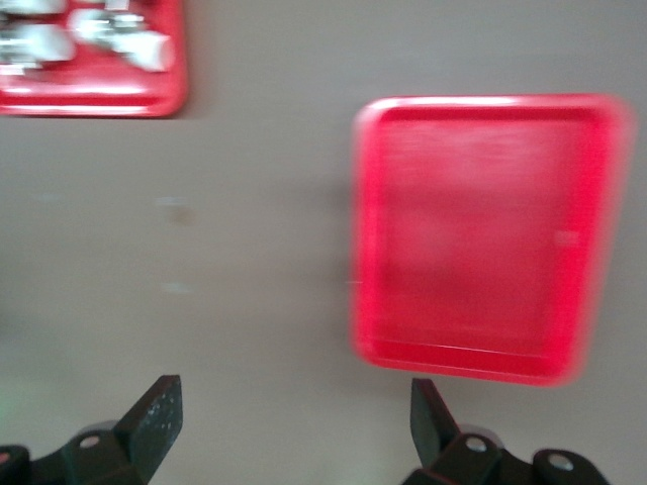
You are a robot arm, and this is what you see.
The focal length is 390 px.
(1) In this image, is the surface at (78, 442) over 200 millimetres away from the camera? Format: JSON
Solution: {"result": false}
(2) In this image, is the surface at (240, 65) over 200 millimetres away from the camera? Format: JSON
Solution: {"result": true}
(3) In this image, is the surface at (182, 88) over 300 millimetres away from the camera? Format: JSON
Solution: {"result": true}
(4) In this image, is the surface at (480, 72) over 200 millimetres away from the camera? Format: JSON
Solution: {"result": true}
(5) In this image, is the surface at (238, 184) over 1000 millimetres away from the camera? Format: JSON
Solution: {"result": false}
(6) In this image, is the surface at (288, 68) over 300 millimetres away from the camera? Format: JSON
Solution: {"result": true}
